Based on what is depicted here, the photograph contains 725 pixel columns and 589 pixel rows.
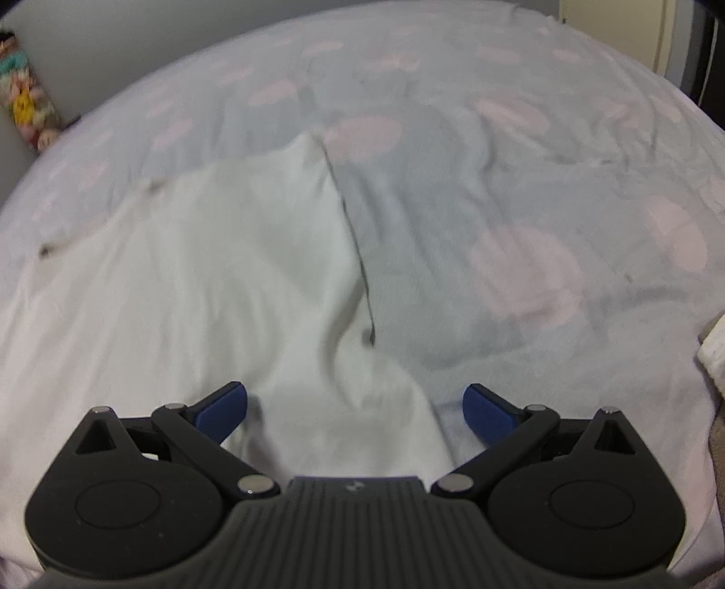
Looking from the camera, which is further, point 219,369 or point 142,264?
point 142,264

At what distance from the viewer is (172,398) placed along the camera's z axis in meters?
0.157

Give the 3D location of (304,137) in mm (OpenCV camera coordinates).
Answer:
(-51, -145, 263)

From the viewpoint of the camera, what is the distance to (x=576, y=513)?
4.4 centimetres

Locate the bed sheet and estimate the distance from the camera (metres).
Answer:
(521, 203), 0.204 metres

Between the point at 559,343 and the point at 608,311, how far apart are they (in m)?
0.041

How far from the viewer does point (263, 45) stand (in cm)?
53.2

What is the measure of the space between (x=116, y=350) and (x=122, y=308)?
33 millimetres

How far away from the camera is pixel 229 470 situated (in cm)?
6.3

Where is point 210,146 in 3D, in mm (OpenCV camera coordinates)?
(-159, -165, 297)

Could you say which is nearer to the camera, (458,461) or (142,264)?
(458,461)

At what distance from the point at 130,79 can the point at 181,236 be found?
1663 millimetres

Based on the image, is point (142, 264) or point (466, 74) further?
point (466, 74)

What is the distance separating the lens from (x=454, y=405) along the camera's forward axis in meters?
0.147

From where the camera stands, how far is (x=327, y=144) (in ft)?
0.835

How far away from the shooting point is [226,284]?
0.191 m

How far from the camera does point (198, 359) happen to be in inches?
6.57

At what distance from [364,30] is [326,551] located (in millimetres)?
695
